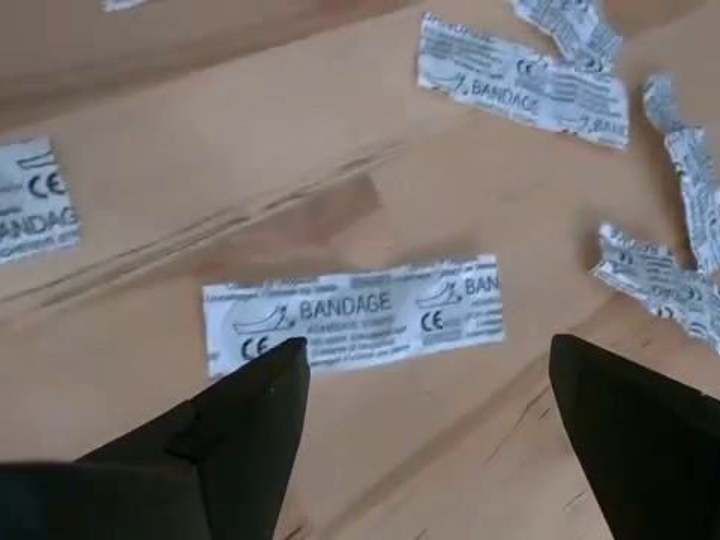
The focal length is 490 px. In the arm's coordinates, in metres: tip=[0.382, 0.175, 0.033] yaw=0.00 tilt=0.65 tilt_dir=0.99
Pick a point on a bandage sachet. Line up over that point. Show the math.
Bandage sachet: at (351, 314)
Where the gripper would land: (381, 352)
Error right in the picture: about -0.009 m
Error up in the picture: about 0.011 m
Picture right, in the arm's axes = (cos(yaw), sin(yaw)) = (cos(0.00), sin(0.00)) = (1.000, 0.000)
Picture up, in the arm's axes = (-sin(yaw), cos(yaw)) = (0.000, 1.000)
Move = error right * picture right + error up * picture up = -0.009 * (1.000, 0.000) + 0.011 * (0.000, 1.000) = (-0.009, 0.011) m
Goal = tip + move = (0.382, 0.175) + (-0.009, 0.011) = (0.373, 0.186) m
Length of the move = sqrt((-0.009)^2 + 0.011^2) = 0.014 m
Lined up to begin with (within 0.02 m)? 0.014 < 0.02, so yes
